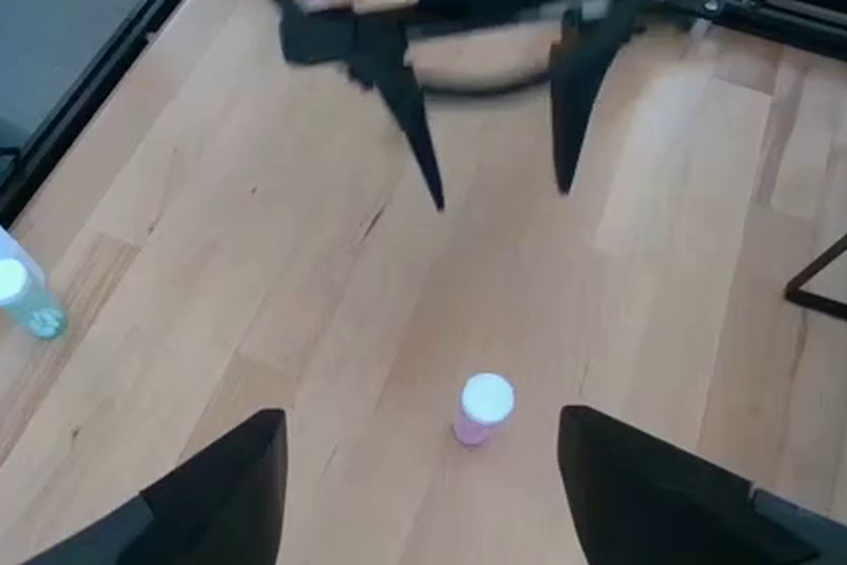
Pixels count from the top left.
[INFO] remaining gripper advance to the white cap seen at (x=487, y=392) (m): 0.210
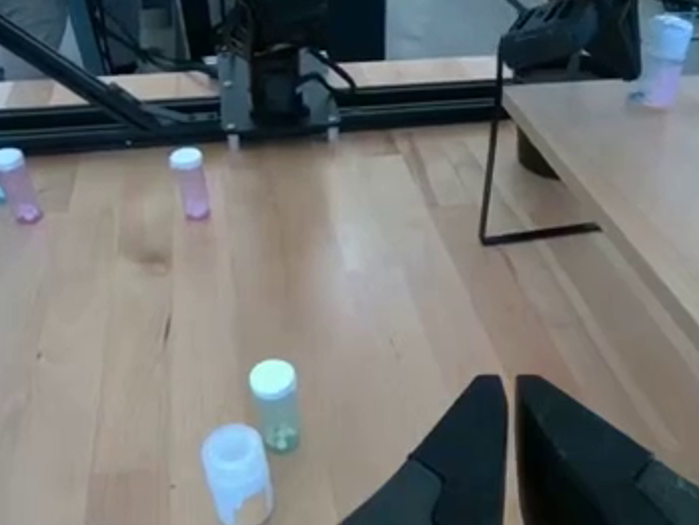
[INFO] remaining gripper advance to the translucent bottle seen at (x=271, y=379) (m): 0.249
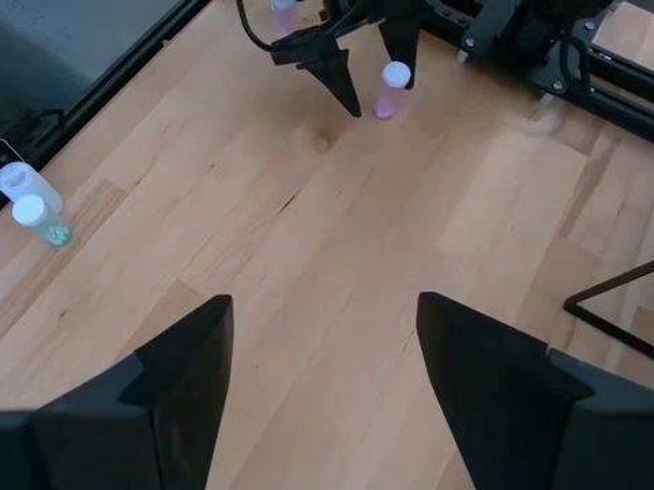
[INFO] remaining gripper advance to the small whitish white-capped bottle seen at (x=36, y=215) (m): 0.255
